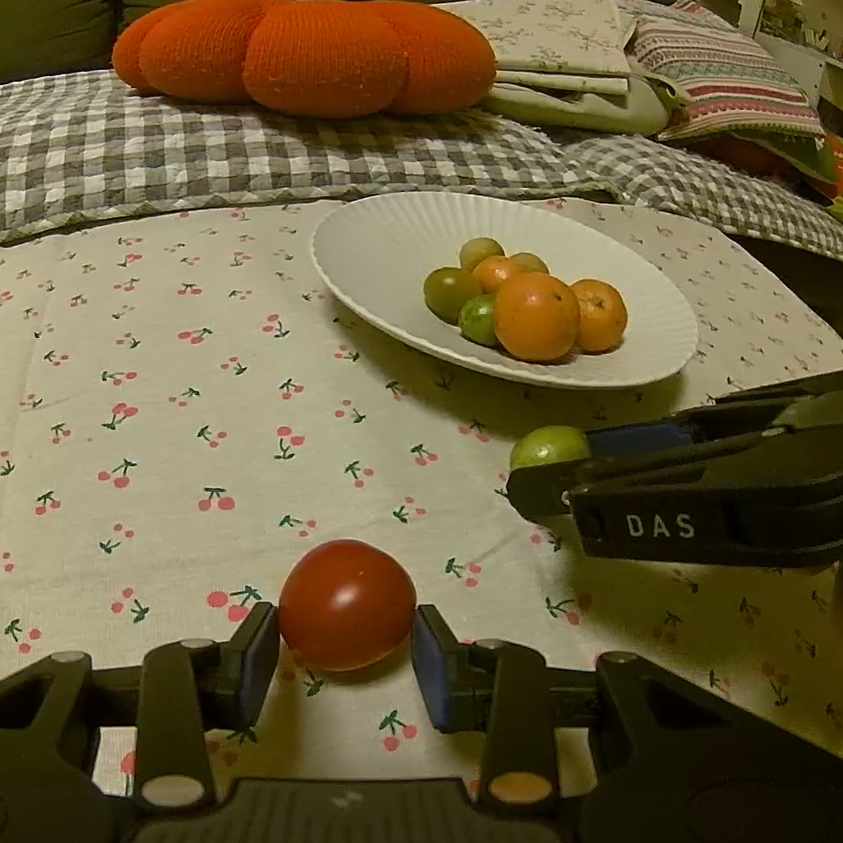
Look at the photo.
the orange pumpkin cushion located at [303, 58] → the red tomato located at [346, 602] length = 0.403 metres
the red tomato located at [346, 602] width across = 0.035 metres
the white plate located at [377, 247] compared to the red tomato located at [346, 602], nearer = the red tomato
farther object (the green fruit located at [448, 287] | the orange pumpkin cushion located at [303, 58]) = the orange pumpkin cushion
